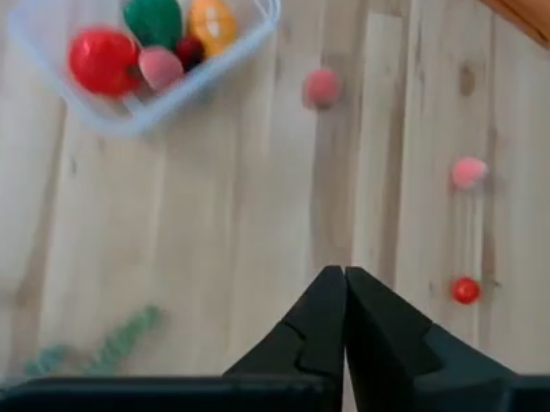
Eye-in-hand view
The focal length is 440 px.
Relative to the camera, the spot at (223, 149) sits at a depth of 0.405 m.
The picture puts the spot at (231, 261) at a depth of 0.394 m.
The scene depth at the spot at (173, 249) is 0.392 m.
